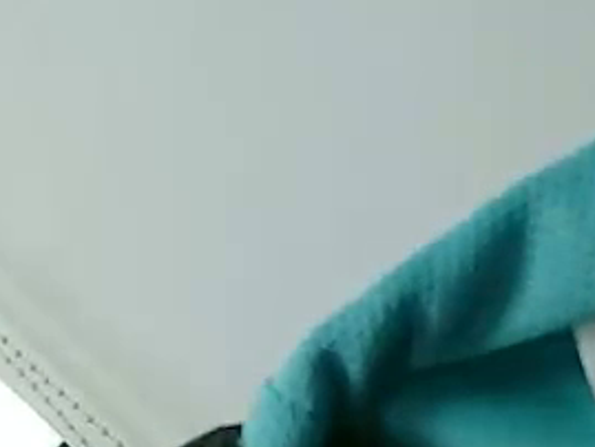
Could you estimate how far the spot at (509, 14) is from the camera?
Around 55.5 centimetres.
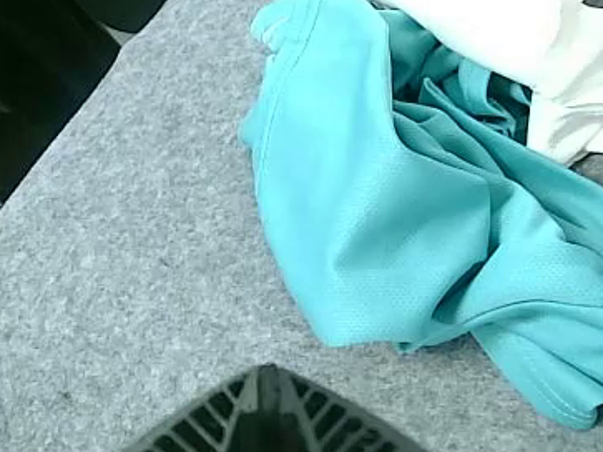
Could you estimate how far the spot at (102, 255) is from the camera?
Around 40.0 centimetres.
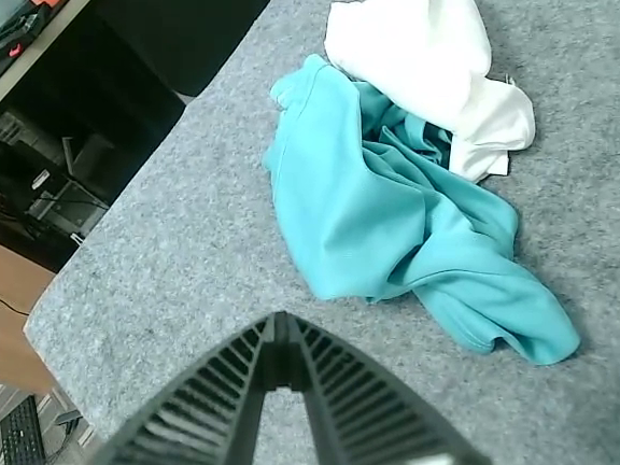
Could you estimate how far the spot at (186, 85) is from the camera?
Around 93.3 centimetres.
